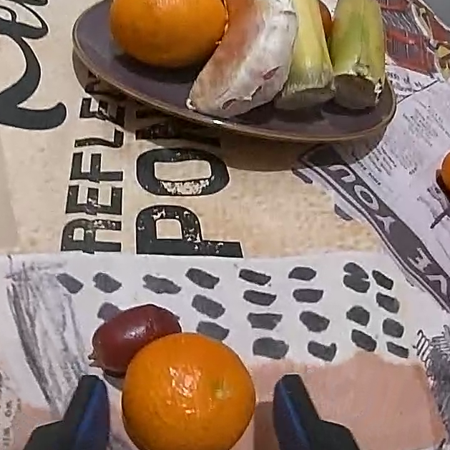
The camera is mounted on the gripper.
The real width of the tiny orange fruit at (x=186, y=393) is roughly 0.036 m.
